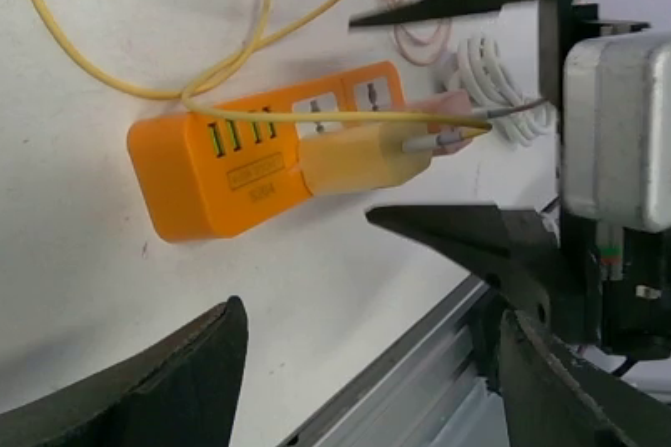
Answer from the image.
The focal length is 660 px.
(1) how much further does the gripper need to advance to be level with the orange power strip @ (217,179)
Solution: Roughly 8.8 cm.
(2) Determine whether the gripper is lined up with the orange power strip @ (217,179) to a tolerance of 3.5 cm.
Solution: no
